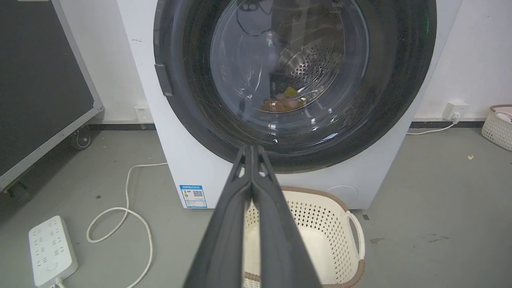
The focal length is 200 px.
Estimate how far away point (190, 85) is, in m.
0.387
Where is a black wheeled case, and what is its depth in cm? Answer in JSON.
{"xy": [40, 79], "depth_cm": 72.7}
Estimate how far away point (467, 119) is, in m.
1.014
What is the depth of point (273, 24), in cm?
36.7
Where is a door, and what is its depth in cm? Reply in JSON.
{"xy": [192, 100], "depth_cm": 40.0}
